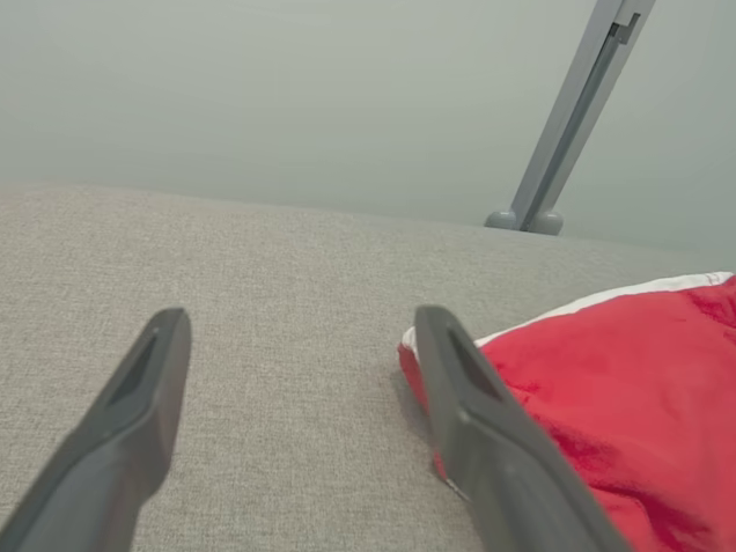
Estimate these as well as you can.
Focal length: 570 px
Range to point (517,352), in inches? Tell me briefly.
From the lens, point (517,352) is about 12in away.

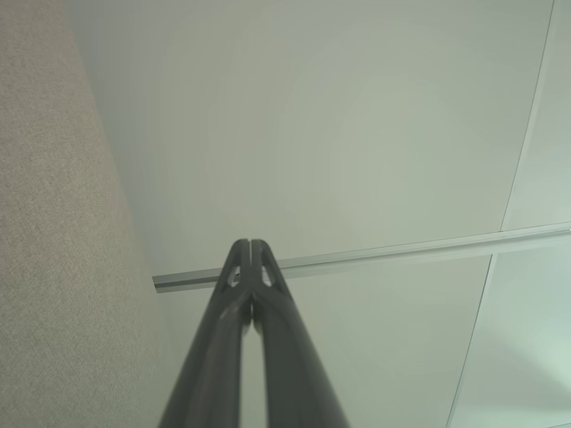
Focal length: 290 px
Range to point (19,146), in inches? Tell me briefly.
From the lens, point (19,146) is about 7in away.

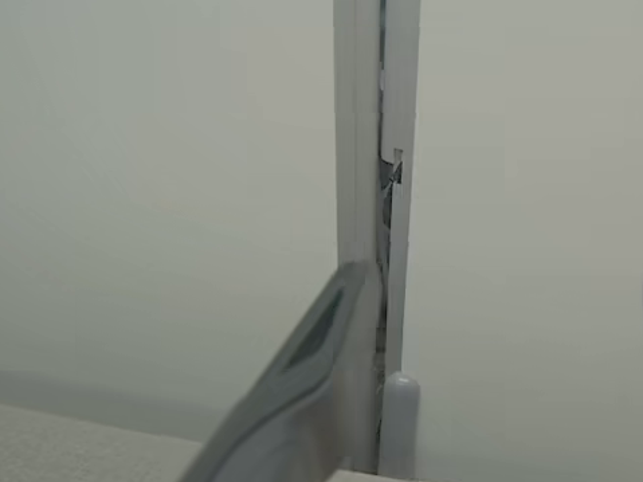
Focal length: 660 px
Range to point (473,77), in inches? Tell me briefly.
From the lens, point (473,77) is about 22in away.

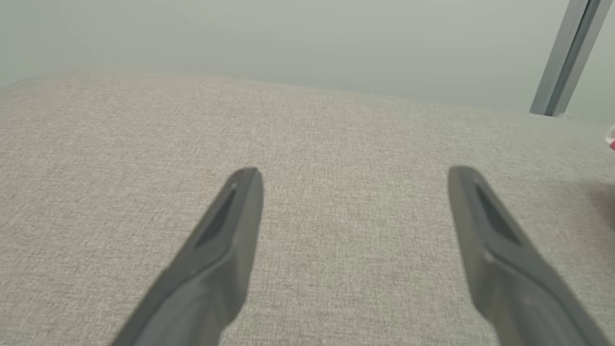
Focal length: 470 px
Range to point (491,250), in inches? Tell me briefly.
From the lens, point (491,250) is about 3in away.

